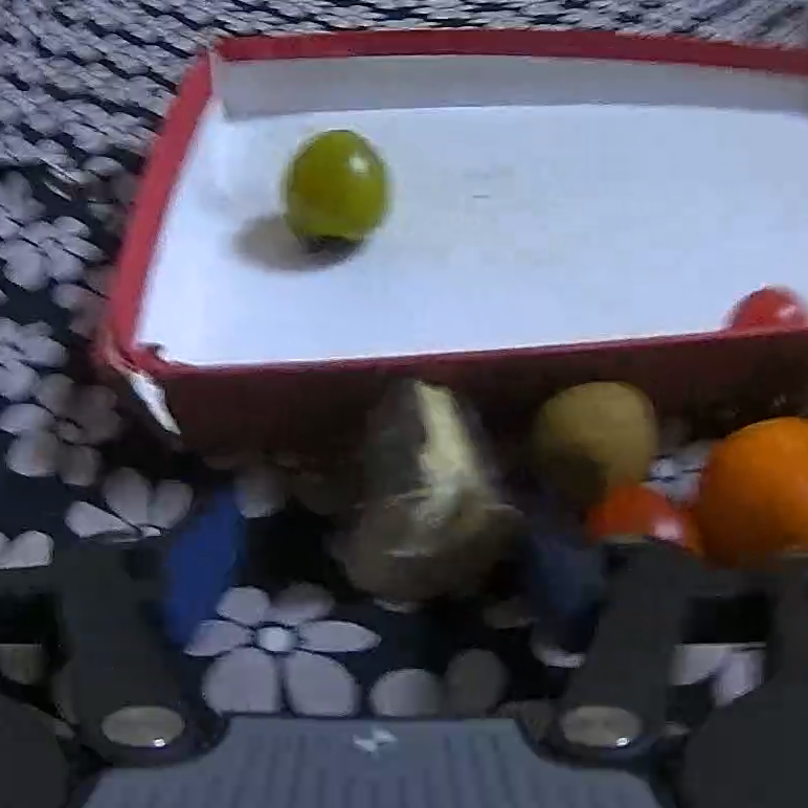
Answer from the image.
(1) Tell me the distance from the camera to the brown fruit chunk seen at (430,516). Reply in plain English.
Solution: From the viewpoint of this photo, the brown fruit chunk seen at (430,516) is 0.137 metres away.
(2) Set the gripper width for the brown fruit chunk seen at (430,516): how wide is it? Reply in plain English.
Solution: The physical width of the brown fruit chunk seen at (430,516) comes out to 0.030 metres.
(3) Looking at this picture, how long is the brown fruit chunk seen at (430,516)? Reply in plain English.
Solution: The estimated length of the brown fruit chunk seen at (430,516) is 0.042 metres.
